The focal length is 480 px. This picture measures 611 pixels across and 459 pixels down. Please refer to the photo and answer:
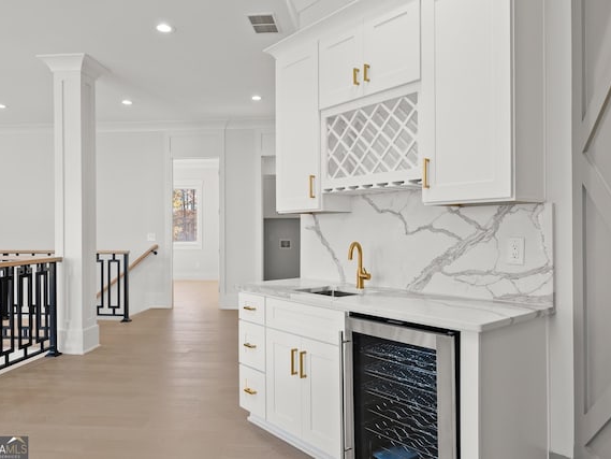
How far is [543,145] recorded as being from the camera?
7.14ft

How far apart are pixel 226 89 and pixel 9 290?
3.08 metres

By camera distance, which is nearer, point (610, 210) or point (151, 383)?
point (610, 210)

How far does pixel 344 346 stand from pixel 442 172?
36.4 inches

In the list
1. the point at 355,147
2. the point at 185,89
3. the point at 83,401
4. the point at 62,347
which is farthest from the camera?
the point at 185,89

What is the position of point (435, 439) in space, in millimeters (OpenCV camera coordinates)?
(523, 843, 1931)

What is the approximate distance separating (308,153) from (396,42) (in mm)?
849

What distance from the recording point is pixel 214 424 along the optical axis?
292 cm

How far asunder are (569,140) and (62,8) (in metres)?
3.51

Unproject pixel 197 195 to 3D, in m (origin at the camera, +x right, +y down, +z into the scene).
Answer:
(-2.58, -0.82, 11.37)

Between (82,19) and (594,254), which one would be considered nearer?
(594,254)

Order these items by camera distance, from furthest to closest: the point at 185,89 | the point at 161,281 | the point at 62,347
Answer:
the point at 161,281, the point at 185,89, the point at 62,347

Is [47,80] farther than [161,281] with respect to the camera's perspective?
No

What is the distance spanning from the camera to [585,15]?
6.88ft

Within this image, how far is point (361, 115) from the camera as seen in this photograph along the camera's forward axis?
8.73 feet

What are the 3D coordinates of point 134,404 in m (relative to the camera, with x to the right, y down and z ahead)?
(-1.16, 1.19, 3.26)

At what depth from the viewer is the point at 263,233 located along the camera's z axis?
7.13 metres

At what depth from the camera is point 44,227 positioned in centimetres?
741

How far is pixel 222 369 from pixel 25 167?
543 cm

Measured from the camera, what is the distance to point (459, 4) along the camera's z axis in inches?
83.8

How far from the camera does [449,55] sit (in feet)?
7.11

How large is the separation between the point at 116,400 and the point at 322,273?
5.56ft

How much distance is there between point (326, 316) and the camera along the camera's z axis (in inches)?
92.1
